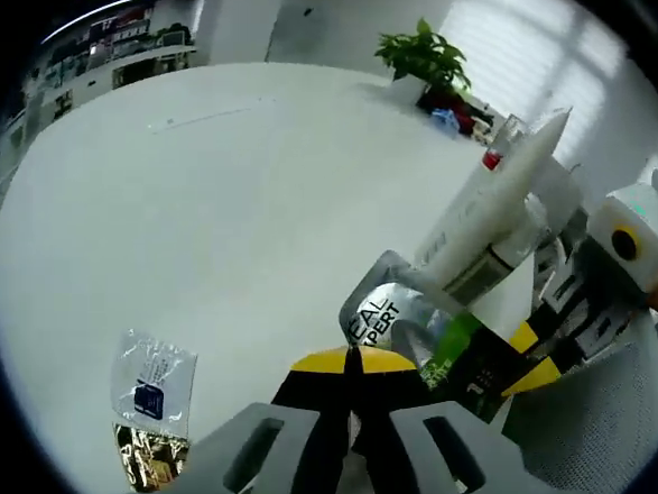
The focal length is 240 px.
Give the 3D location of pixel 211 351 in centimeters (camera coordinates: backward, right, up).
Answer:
(-13.1, -7.8, -6.8)

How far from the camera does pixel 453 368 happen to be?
0.400 feet

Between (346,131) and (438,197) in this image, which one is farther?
(346,131)

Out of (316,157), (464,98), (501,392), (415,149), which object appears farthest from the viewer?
(464,98)

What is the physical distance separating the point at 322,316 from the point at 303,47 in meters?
3.181

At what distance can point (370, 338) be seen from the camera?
0.420ft

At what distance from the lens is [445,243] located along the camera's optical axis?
0.472ft

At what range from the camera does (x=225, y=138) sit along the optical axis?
0.290 meters

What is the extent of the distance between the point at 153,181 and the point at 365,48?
2.610m

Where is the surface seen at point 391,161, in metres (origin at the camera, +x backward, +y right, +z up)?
(-0.359, 0.101, 0.140)

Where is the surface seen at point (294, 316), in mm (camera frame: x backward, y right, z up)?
(-162, -25, -49)

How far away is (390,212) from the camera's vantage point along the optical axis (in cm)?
26.6

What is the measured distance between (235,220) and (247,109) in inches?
11.62

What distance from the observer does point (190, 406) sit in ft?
0.339

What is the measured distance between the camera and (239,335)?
0.144m

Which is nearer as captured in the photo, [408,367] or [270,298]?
[408,367]

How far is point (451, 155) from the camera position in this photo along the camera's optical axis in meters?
0.486

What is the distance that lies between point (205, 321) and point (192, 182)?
6.18 inches

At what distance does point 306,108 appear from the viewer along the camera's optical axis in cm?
43.3

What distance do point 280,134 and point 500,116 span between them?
2.152 meters

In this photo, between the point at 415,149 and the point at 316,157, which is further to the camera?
the point at 415,149

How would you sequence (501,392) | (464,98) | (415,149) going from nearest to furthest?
(501,392)
(415,149)
(464,98)

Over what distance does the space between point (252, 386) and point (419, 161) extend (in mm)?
424
